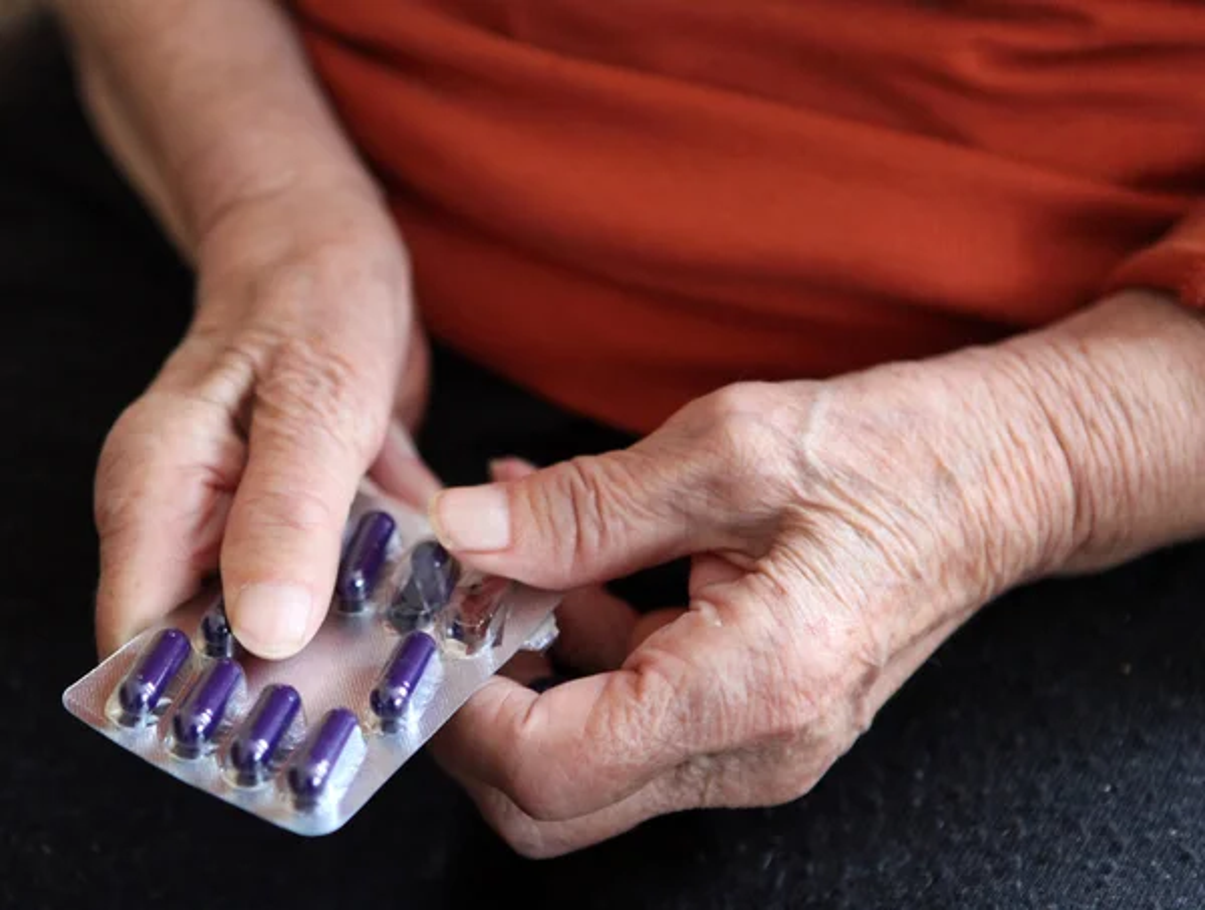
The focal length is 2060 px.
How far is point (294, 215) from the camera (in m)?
0.451
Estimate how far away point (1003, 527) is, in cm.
39.2
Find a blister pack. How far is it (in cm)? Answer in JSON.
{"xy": [320, 690], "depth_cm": 38.0}
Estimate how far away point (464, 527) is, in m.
0.383
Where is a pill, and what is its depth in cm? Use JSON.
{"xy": [151, 675], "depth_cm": 37.3}
